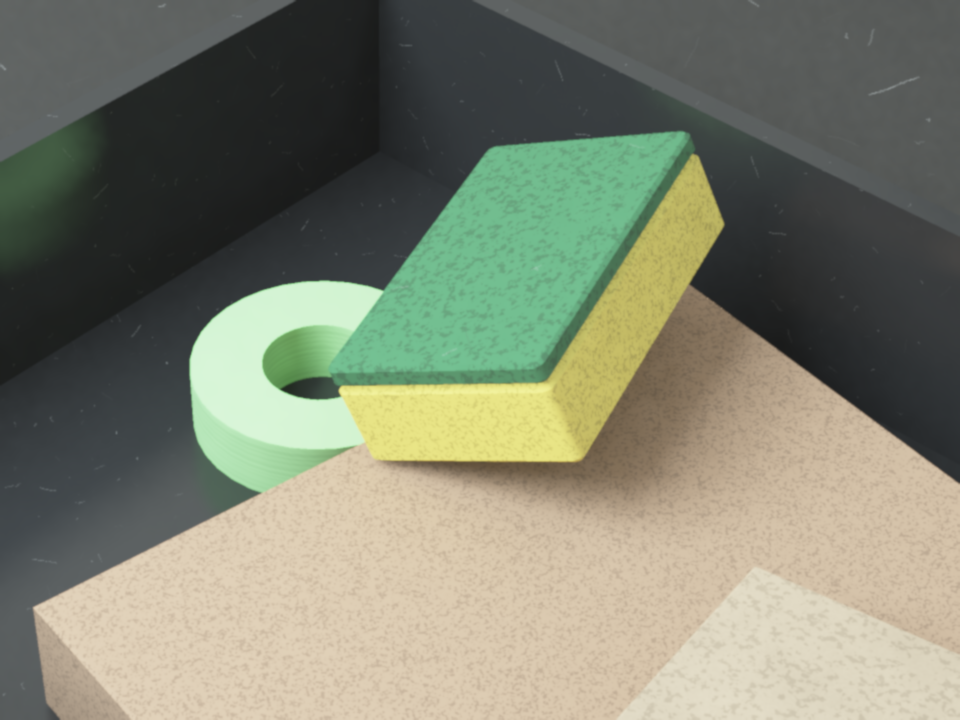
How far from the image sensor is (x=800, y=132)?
77.6cm

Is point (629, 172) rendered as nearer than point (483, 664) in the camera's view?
No

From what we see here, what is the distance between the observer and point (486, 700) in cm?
53.4

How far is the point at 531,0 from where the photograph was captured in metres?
0.834

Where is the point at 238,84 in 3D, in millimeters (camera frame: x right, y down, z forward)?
(-70, -80, 687)

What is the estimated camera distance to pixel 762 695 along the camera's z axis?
49.3 cm

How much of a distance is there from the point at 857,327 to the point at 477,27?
0.475ft

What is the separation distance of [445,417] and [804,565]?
3.68 inches

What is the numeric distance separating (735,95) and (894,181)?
0.067 metres

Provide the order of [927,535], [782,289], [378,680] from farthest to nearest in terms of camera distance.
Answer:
[782,289], [927,535], [378,680]

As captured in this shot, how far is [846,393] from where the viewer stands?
0.666 meters

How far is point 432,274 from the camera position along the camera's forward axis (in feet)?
1.954

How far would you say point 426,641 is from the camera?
1.795ft

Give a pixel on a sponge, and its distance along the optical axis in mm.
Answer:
[530,301], 567 mm

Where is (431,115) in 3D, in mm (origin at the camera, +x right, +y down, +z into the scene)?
(-15, -76, 730)

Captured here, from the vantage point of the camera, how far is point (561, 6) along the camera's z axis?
832mm

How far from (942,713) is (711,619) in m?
0.053

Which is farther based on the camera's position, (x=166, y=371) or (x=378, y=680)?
(x=166, y=371)
